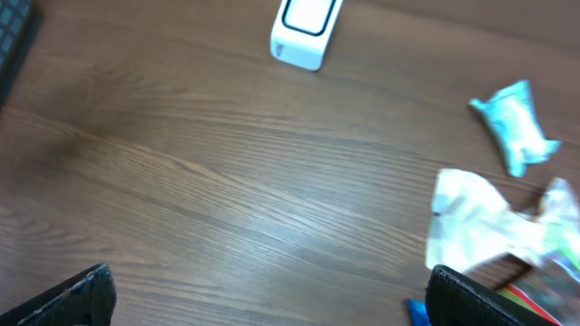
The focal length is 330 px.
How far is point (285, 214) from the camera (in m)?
0.495
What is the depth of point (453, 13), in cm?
55.9
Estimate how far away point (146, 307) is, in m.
0.475
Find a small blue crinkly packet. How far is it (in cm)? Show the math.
Position in the image: (507, 112)
Edge pixels: (498, 90), (538, 163)
Size in pixels = sqrt((538 - 498)**2 + (163 - 90)**2) = 83 px
Real size ~ 12.0 cm
Distance = focal length * real size / size in pixels = 330 * 12.0 / 83 = 47.7 cm
